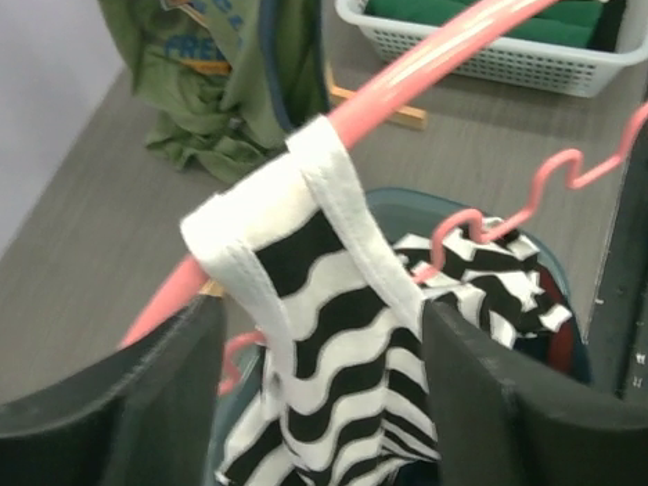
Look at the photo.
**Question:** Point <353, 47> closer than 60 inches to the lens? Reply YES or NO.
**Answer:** YES

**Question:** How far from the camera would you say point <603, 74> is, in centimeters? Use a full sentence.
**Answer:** The depth of point <603, 74> is 56.0 centimeters.

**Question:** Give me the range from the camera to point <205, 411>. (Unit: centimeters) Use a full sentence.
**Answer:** The z-distance from the camera to point <205, 411> is 12.4 centimeters.

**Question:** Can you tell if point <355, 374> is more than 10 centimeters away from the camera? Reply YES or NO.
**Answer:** YES

